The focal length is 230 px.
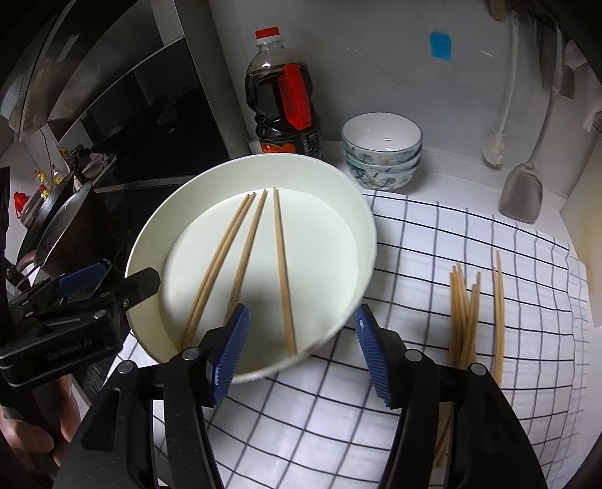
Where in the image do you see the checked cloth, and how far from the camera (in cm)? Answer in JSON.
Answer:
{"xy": [413, 263], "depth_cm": 26.5}

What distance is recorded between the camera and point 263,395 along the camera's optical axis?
0.20 metres

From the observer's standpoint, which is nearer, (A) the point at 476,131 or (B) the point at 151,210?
(A) the point at 476,131

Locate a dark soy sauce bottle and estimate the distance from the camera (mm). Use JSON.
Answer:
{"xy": [282, 102], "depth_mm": 262}

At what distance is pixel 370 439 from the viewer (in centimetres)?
16.5

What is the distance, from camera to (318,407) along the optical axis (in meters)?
0.19

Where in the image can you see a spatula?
(522, 192)

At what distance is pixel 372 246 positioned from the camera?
0.19 m

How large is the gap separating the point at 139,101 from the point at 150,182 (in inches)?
9.48

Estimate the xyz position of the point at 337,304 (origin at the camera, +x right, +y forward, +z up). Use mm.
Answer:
(36, 229, -49)

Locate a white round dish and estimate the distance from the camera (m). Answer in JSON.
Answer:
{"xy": [361, 218], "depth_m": 0.232}

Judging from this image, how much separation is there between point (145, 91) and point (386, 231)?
0.49 metres

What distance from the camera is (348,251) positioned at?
261mm

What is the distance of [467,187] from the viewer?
331 millimetres

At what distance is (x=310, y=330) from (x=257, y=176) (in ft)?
0.76

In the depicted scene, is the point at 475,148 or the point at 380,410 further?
the point at 475,148

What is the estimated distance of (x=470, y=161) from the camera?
312 millimetres

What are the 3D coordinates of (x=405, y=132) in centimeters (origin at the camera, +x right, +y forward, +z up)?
(14.8, 27.5, 17.8)

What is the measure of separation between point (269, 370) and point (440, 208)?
0.967ft

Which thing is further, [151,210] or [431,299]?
[151,210]

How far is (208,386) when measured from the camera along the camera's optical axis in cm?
6.6
